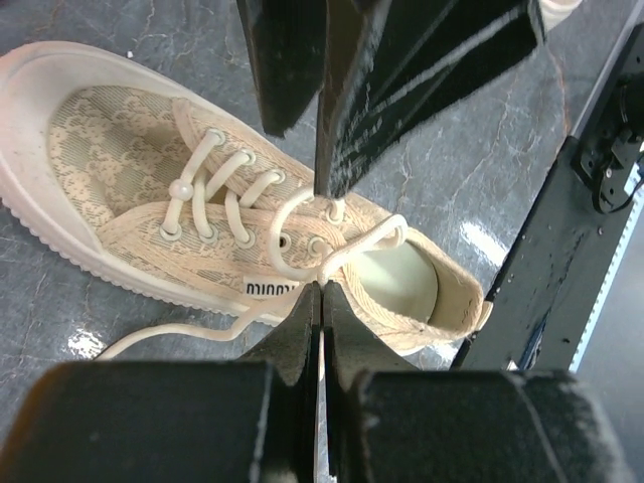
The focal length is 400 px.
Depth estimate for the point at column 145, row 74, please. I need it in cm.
16.8 centimetres.
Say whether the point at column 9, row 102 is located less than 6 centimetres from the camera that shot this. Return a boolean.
False
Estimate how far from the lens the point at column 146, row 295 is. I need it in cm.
19.7 centimetres.
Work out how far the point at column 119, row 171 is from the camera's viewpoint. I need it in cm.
17.2 centimetres.
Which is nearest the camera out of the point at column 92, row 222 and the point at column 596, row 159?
The point at column 92, row 222.
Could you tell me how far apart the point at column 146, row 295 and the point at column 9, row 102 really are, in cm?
9.8 centimetres.
